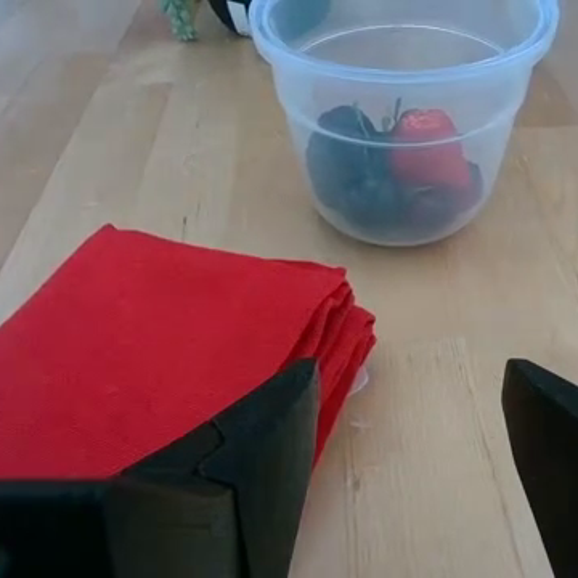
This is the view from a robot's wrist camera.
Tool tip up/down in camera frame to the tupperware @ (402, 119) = up
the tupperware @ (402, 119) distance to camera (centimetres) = 16.7
